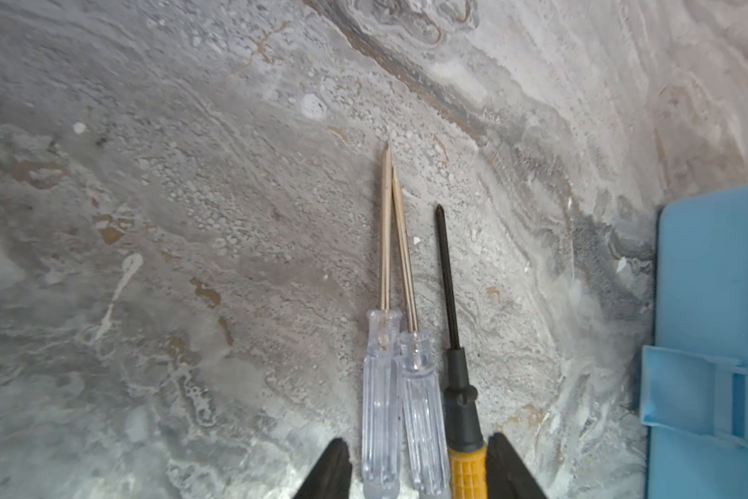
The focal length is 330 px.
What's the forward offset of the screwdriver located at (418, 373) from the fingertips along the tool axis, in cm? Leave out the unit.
5.9

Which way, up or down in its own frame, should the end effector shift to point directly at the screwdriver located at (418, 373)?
down

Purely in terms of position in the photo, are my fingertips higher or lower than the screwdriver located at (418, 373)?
lower

